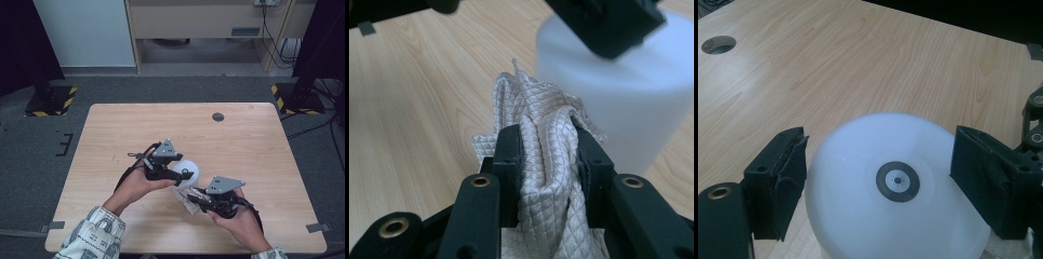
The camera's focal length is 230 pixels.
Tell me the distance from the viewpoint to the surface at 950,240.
0.084 m
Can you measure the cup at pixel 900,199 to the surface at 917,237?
0.014 m
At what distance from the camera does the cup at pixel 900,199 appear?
0.091 m
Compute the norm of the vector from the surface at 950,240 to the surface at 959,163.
0.028 m
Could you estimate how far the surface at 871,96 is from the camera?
0.301 m
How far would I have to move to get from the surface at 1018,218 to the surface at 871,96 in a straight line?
0.243 m
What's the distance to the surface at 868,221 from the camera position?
0.086 m
